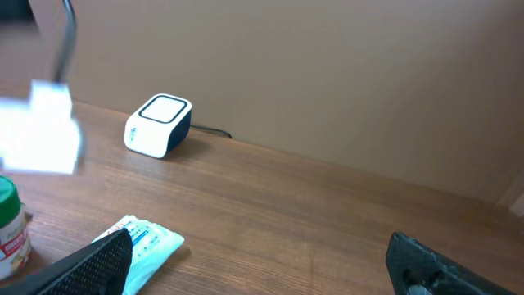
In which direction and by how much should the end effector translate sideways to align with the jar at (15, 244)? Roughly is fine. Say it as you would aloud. Left twenty-two centimetres
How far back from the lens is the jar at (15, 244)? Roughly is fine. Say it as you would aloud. Twenty-four centimetres
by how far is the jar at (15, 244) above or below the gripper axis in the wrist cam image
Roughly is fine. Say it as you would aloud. Down eleven centimetres
